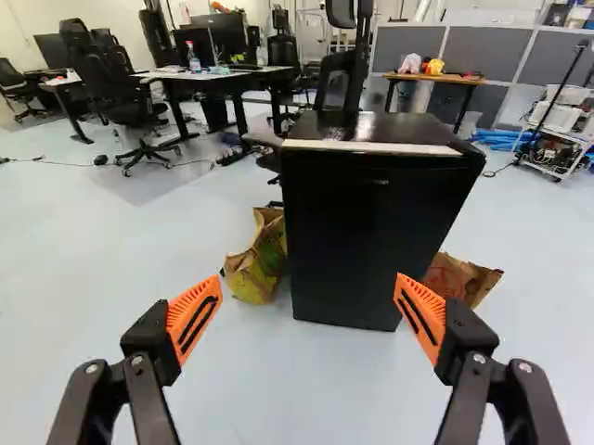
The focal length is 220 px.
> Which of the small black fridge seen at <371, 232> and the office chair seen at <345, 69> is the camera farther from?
office chair
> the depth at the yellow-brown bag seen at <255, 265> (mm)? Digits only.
1009
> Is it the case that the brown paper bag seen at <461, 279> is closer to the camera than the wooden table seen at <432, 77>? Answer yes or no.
Yes.
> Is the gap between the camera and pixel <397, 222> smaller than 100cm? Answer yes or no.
Yes.
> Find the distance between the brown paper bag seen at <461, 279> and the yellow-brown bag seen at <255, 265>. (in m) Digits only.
0.874
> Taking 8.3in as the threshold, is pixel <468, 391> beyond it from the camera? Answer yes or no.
No.
